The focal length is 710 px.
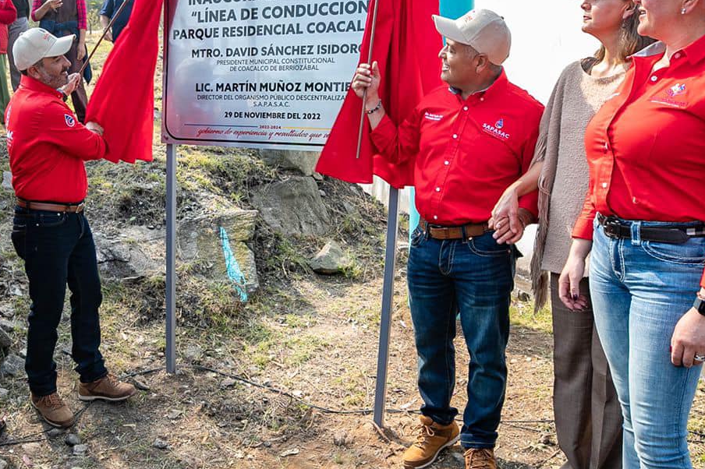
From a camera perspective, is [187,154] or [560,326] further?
[187,154]

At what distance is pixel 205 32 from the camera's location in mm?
3952

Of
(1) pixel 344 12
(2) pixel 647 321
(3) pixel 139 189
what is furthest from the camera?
(3) pixel 139 189

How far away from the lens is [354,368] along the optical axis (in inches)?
186

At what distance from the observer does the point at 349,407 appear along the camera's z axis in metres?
4.18

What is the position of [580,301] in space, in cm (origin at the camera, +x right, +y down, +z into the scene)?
(83, 24, 282)

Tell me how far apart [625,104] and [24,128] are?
269cm

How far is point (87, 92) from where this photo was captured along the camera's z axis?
31.2 feet

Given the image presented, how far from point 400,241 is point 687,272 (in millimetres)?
4295

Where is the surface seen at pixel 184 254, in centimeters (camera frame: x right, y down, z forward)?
(-138, 16, 570)

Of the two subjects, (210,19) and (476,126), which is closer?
(476,126)

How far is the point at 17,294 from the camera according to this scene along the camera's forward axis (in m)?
4.88

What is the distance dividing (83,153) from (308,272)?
313cm

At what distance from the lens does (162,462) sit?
3.55m

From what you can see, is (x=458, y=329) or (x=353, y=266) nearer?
(x=458, y=329)

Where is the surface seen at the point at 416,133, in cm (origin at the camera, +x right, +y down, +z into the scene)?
(29, -48, 347)

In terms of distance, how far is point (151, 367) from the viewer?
4514mm

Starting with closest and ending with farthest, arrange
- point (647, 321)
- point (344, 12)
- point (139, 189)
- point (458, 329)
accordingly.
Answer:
point (647, 321) → point (344, 12) → point (458, 329) → point (139, 189)

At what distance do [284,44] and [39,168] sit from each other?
56.3 inches

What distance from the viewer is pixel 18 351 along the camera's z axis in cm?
430

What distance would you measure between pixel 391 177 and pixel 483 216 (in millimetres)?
552

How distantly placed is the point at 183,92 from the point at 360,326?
2289mm

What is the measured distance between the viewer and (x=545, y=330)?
540 centimetres
